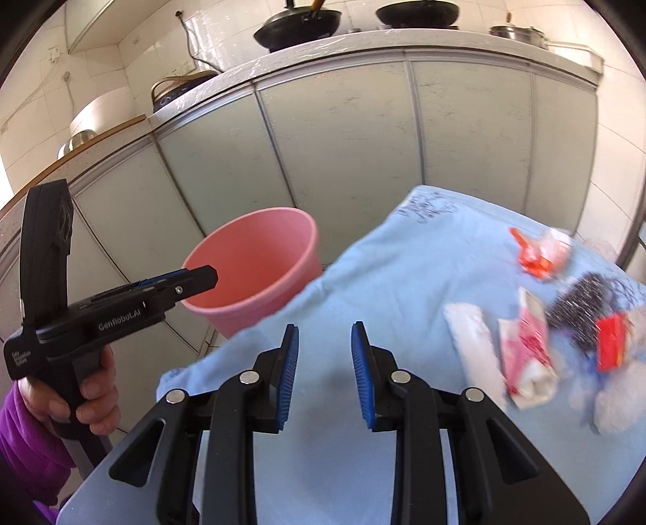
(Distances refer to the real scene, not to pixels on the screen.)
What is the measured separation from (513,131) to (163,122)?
104.9 centimetres

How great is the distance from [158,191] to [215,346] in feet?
1.90

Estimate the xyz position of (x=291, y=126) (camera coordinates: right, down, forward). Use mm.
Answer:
(-85, -372, 584)

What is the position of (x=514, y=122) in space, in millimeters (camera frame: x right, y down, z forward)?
(550, -416, 466)

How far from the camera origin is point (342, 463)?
0.13 m

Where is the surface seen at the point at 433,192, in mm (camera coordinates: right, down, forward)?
(158, -107, 323)

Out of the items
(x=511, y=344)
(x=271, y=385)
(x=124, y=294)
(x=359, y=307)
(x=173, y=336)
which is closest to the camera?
(x=271, y=385)

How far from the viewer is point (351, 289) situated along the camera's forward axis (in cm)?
25.1

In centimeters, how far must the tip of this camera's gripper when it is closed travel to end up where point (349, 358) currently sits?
8.1

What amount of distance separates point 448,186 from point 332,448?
72.6 centimetres

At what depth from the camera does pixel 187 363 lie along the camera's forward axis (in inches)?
26.96

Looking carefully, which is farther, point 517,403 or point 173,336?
point 173,336

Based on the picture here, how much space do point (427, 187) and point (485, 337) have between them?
0.836 ft

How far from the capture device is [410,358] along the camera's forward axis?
0.598 ft

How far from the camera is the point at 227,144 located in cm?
62.1

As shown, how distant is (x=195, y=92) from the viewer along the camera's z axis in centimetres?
49.4

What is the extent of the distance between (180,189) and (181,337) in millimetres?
499

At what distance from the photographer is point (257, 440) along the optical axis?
156 mm

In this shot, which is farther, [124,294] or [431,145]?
[431,145]

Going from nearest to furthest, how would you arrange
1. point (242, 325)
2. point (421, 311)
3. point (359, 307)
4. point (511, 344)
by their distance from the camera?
point (511, 344) < point (421, 311) < point (359, 307) < point (242, 325)

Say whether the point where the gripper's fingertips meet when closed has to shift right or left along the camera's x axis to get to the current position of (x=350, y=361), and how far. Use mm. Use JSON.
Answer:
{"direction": "right", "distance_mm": 21}

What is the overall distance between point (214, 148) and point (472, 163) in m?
0.76

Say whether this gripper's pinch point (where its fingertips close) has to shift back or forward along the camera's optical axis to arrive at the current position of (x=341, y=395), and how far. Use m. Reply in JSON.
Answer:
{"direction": "forward", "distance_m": 0.045}

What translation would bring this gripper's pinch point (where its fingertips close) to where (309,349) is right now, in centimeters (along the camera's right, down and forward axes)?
(-1.4, 3.7, 8.2)

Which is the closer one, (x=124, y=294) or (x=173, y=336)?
(x=124, y=294)

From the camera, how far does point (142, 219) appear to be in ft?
1.87

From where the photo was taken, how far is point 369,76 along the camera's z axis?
47.3cm
